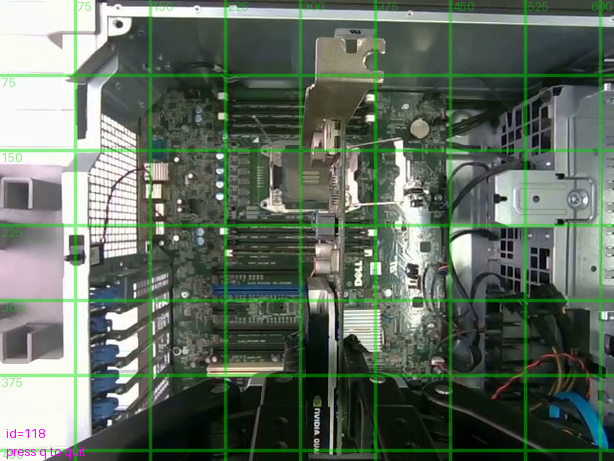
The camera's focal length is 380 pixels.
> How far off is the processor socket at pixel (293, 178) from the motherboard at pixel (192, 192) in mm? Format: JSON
{"result_mm": 105}
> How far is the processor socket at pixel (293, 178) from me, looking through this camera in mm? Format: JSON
{"result_mm": 389}
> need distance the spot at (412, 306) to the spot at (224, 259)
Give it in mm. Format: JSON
{"result_mm": 201}
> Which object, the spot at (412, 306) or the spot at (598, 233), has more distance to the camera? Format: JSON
{"result": "spot at (412, 306)"}
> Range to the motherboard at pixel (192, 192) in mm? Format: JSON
{"result_mm": 388}
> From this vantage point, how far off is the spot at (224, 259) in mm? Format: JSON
{"result_mm": 389}
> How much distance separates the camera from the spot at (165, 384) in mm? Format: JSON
{"result_mm": 369}
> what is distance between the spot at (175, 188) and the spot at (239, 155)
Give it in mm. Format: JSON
{"result_mm": 74}
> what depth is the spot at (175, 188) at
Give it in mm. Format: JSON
{"result_mm": 387}
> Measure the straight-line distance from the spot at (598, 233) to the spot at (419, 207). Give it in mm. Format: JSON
{"result_mm": 154}
